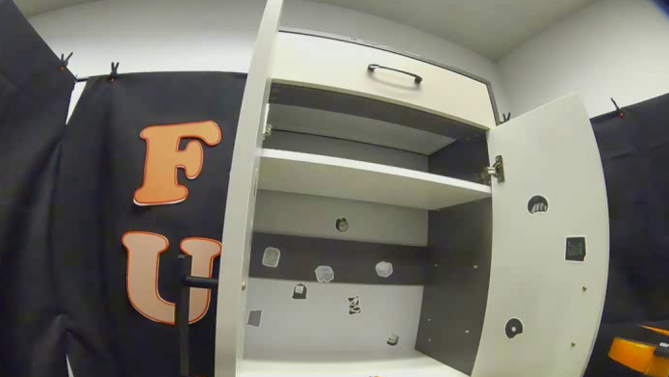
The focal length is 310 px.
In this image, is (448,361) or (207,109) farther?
(207,109)

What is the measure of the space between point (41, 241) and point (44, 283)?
4.1 cm

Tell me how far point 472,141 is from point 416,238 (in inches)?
3.90

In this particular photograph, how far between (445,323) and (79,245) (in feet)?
0.988

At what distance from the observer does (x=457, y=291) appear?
0.188 m

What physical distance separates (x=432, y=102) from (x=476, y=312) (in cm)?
14.7

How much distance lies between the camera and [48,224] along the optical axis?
0.561ft

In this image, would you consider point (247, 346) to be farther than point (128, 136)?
No

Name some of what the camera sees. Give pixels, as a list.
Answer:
- bar handle (182, 305)

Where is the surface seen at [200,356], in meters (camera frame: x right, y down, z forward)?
(-0.114, 0.163, 0.210)

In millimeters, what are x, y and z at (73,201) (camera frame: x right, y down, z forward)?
(-220, 3, 193)

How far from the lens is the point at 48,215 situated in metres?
0.173

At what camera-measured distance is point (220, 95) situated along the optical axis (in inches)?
10.55

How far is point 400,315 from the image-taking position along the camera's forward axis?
0.735ft

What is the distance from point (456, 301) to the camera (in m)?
0.186

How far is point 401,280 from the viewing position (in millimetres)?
231

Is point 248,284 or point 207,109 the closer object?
point 248,284

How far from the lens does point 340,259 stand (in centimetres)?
22.4
